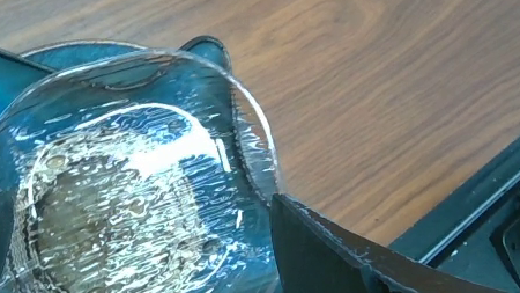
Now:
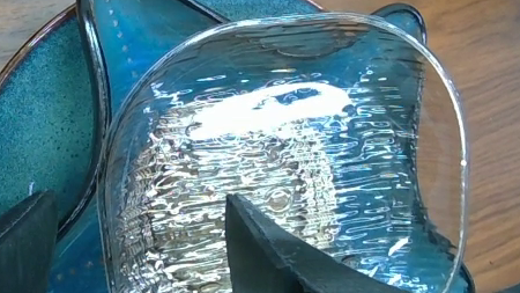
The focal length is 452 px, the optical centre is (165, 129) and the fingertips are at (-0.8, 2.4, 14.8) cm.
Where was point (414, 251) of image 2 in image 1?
[257, 226]
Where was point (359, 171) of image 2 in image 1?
[199, 171]
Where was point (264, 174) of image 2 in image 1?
[123, 188]
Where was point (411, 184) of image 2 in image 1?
[242, 173]
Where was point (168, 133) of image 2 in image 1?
[34, 169]
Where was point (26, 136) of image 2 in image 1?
out of view
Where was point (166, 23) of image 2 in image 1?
[17, 83]
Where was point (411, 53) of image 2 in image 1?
[209, 71]
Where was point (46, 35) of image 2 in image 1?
out of view
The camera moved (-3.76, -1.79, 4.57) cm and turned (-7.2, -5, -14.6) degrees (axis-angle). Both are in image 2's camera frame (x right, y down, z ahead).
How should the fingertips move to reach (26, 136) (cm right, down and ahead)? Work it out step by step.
In image 1: out of view, so can't triangulate
Estimated depth ≈ 16.8 cm
Right of the camera = (x - centre x) * depth / focal length = (26 - 165) * 16.8 / 452 = -5.2 cm
Down from the camera = (y - centre y) * depth / focal length = (136 - 129) * 16.8 / 452 = 0.3 cm
Offset = (right, down, depth) - fingertips = (-5.2, 0.3, 16.8) - (-0.8, 2.4, 14.8) = (-4.4, -2.1, 2.0) cm
Is that point where the fingertips would close? no
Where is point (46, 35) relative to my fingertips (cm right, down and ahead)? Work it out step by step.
In image 1: out of view, so can't triangulate
Estimated depth ≈ 16.4 cm
Right of the camera = (x - centre x) * depth / focal length = (46 - 165) * 16.4 / 452 = -4.3 cm
Down from the camera = (y - centre y) * depth / focal length = (35 - 129) * 16.4 / 452 = -3.4 cm
Offset = (right, down, depth) - fingertips = (-4.3, -3.4, 16.4) - (-0.8, 2.4, 14.8) = (-3.5, -5.8, 1.6) cm
Is that point where the fingertips would close? no
